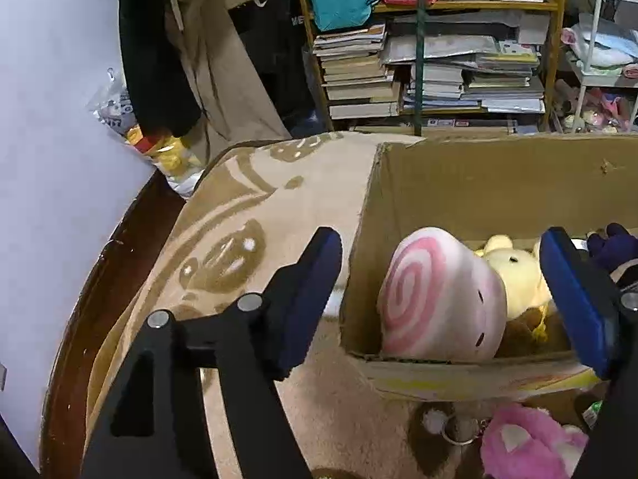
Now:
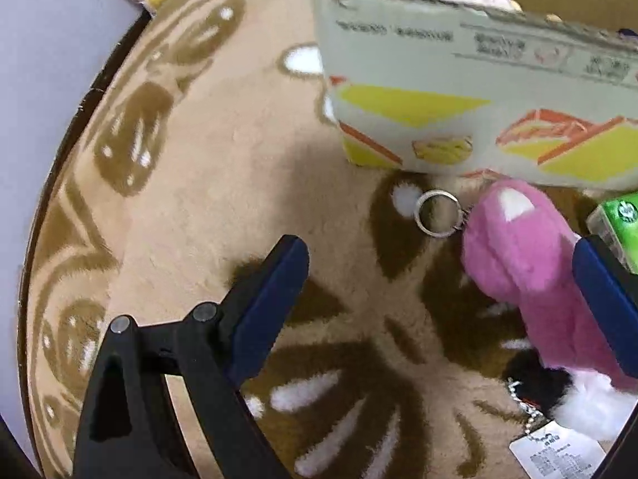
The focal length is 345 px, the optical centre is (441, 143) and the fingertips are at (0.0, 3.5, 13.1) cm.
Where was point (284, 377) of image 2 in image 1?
out of view
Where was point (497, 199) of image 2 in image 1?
[499, 435]
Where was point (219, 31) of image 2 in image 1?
[245, 262]
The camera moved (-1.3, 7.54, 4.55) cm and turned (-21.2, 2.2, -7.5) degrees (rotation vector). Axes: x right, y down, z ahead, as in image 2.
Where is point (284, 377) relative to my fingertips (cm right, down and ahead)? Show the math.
In image 1: out of view, so can't triangulate
Estimated depth ≈ 12.5 cm
Right of the camera ≈ -7.6 cm
Down from the camera ≈ 11.3 cm
From the fingertips = (right, down, depth) − fingertips = (-7.6, 11.3, 12.5) − (0.0, 3.5, 13.1) = (-7.6, 7.8, -0.6) cm
If I closed now, would that point be between the fingertips? no
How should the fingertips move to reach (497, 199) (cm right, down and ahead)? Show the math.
In image 1: (499, 435)
Lens distortion: too large to triangulate
Estimated depth ≈ 13.0 cm
Right of the camera = (x − centre x) × depth / focal length = (497 − 441) × 13.0 / 345 = 2.1 cm
Down from the camera = (y − centre y) × depth / focal length = (199 − 143) × 13.0 / 345 = 2.1 cm
From the fingertips = (right, down, depth) − fingertips = (2.1, 2.1, 13.0) − (0.0, 3.5, 13.1) = (2.1, -1.4, -0.1) cm
If I closed now, would that point be between the fingertips? maybe
